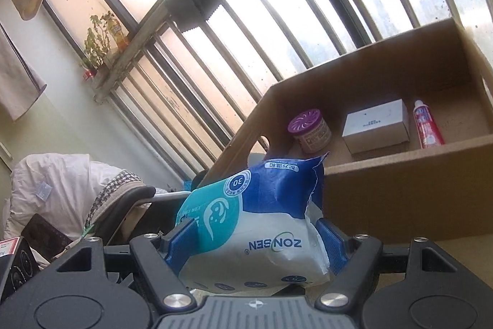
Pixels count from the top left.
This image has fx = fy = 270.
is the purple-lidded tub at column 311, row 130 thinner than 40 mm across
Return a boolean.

False

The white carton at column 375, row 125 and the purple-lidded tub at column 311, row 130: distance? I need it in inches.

About 4.7 in.

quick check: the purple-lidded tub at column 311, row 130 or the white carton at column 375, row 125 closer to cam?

The white carton.

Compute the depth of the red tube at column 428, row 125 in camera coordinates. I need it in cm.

About 28.7 cm.

